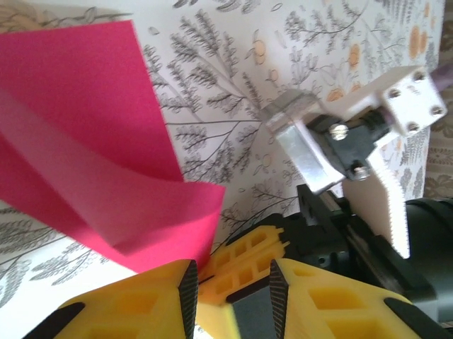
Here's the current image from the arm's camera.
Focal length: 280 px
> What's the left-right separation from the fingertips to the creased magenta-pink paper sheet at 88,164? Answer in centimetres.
left: 6
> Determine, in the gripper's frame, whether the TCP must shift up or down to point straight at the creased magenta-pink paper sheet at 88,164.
up
